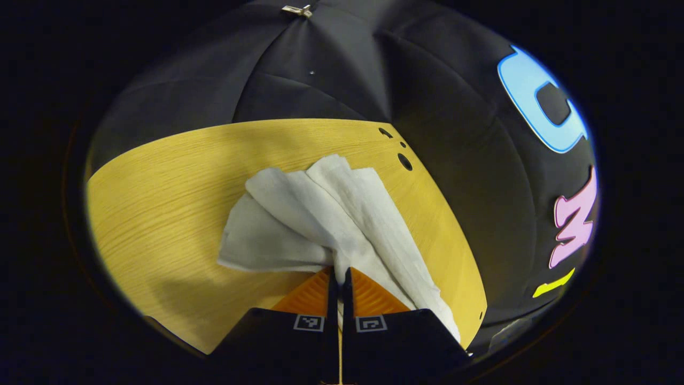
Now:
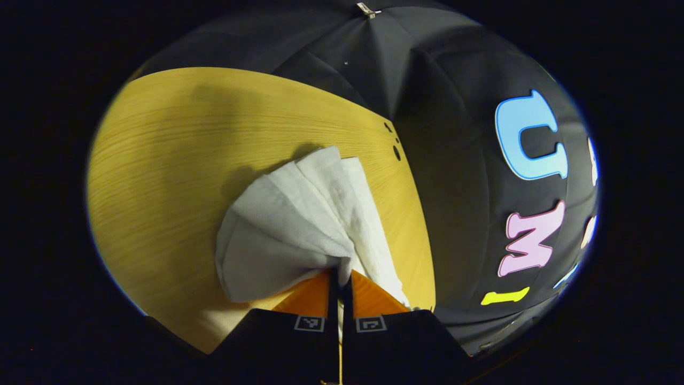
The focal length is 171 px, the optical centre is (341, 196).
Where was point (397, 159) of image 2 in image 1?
[408, 169]
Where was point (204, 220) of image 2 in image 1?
moved
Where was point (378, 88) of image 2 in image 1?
[360, 89]
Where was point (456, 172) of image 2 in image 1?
[484, 165]
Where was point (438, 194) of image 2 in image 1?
[471, 196]
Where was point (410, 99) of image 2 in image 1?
[400, 90]
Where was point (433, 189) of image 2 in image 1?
[463, 191]
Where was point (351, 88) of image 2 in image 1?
[329, 98]
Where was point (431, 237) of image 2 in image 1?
[473, 246]
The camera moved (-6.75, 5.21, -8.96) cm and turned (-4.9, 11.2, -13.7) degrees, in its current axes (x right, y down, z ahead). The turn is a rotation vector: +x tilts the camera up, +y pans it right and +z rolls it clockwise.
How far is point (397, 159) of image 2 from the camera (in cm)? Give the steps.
Match in image 1: (408, 169)
Lens distortion: too large to triangulate
Depth by eye ≈ 48.5 cm
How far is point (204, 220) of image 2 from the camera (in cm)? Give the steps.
Match in image 1: it moved, so can't triangulate
Depth by eye ≈ 8.6 cm
